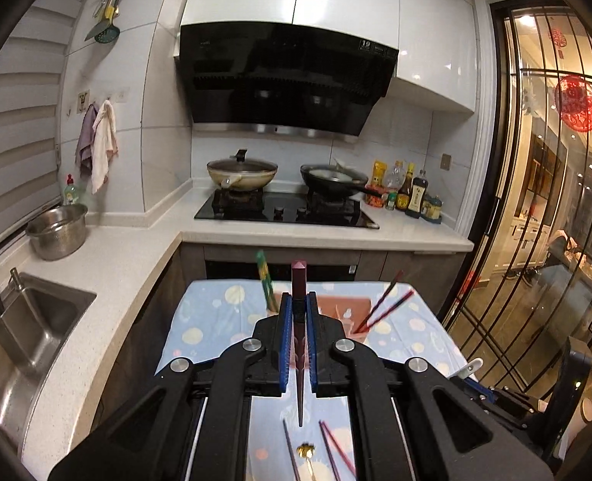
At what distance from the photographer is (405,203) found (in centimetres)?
121.3

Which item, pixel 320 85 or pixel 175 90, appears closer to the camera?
pixel 175 90

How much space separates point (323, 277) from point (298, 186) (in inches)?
24.03

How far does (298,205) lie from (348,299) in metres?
0.75

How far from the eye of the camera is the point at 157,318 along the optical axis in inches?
22.33

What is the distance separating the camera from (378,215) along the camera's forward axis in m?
1.14

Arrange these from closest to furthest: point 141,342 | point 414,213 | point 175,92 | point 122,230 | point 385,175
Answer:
point 141,342 → point 122,230 → point 175,92 → point 414,213 → point 385,175

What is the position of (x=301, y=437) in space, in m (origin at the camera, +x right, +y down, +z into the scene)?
(0.008, 0.316, 0.282)

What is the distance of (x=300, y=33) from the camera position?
639mm

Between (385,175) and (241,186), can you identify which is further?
(385,175)

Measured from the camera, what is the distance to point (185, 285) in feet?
2.84

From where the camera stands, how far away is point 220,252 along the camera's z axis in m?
0.82

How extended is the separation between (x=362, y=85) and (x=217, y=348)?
3.441ft

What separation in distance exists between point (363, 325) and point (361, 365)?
37.8 cm

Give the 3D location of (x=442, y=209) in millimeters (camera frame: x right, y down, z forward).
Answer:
(858, -180, 1190)

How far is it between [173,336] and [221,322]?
11.6 centimetres

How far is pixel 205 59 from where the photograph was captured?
2.241ft

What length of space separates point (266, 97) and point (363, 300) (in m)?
0.99

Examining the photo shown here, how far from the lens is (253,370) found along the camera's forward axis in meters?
0.07

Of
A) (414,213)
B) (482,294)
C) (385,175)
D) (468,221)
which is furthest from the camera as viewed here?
(482,294)

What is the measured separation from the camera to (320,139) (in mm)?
1230

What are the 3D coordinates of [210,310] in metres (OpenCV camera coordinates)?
(-0.204, 0.167, 0.525)

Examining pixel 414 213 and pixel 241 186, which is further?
pixel 414 213
